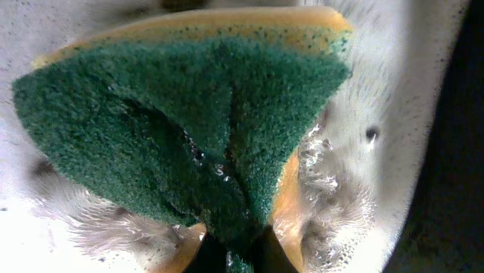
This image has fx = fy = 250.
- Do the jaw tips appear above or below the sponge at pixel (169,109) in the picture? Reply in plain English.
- The jaw tips appear below the sponge at pixel (169,109) in the picture.
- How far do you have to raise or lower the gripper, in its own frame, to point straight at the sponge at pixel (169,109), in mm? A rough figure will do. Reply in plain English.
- Just 50 mm up.
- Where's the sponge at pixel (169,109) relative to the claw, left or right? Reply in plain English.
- I'd say left.
